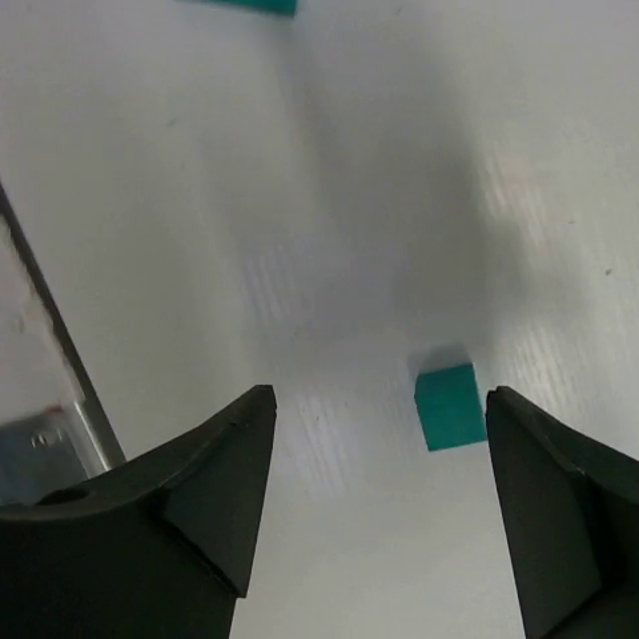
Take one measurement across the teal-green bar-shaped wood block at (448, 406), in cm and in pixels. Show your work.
Actual size ≈ 3.2 cm
Edges: (441, 369), (457, 444)
Size in pixels = √((457 − 441)² + (444 − 369)²) = 77 px
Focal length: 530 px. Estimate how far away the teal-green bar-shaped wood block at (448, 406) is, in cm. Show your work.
Depth = focal length × actual size ÷ size in pixels = 530 × 3.2 ÷ 77 = 22.0 cm
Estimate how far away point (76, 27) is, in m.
0.209
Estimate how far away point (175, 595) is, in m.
0.080
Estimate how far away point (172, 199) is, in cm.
22.1
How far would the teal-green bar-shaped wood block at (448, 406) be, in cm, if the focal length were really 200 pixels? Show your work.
Depth = focal length × actual size ÷ size in pixels = 200 × 3.2 ÷ 77 = 8.3 cm
